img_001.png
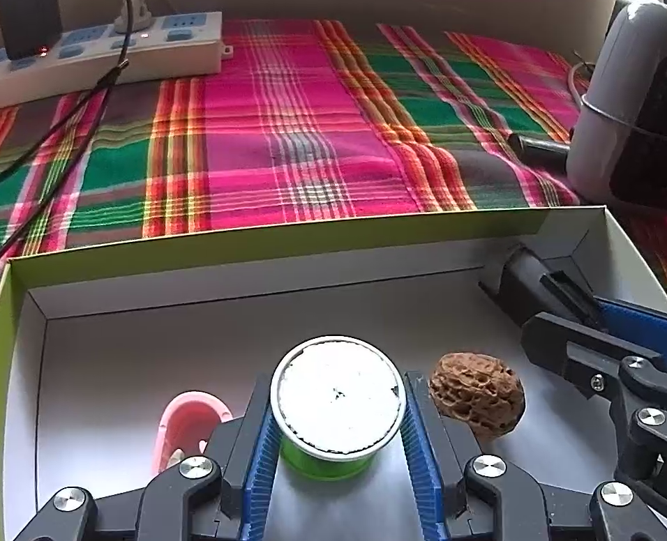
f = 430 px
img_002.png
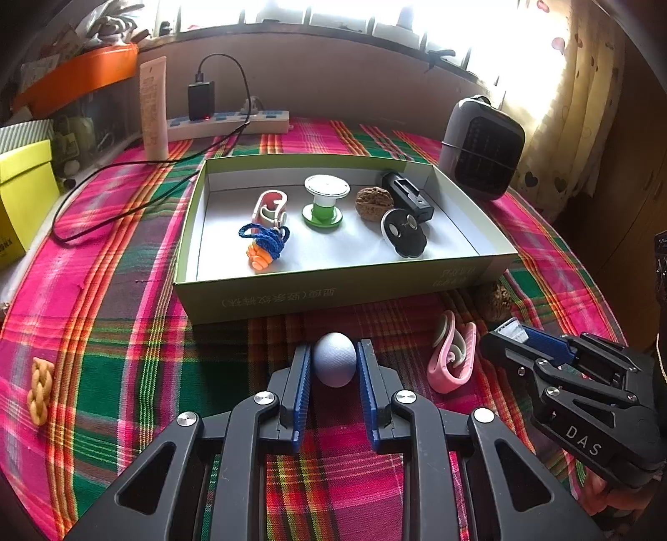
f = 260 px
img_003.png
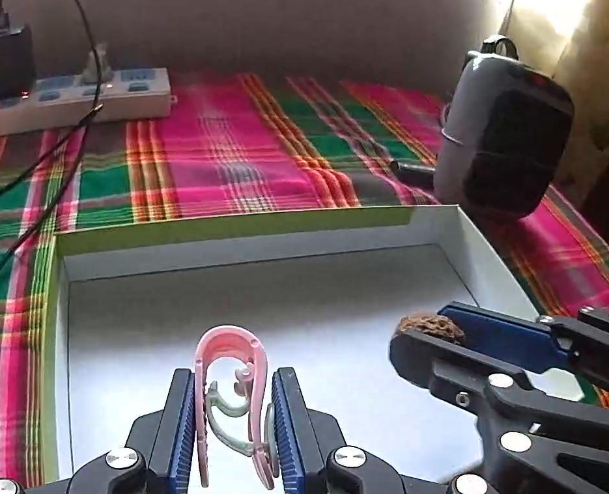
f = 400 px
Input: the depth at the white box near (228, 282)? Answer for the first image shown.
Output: approximately 0.146 metres
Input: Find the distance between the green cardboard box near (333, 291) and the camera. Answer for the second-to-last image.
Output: approximately 0.138 metres
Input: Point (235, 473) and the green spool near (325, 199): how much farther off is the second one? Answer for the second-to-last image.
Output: approximately 0.137 metres
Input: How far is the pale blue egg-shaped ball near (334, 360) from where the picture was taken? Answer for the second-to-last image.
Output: approximately 0.108 metres
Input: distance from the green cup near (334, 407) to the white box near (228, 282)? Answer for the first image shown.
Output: approximately 0.064 metres
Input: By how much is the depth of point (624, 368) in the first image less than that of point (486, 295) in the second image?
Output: 0.063 metres
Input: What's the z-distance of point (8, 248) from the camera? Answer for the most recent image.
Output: approximately 0.190 metres
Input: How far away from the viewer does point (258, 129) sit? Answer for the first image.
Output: approximately 0.230 metres
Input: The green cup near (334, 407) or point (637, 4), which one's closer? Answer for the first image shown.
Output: the green cup near (334, 407)
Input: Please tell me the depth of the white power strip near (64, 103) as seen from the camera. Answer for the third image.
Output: approximately 0.288 metres
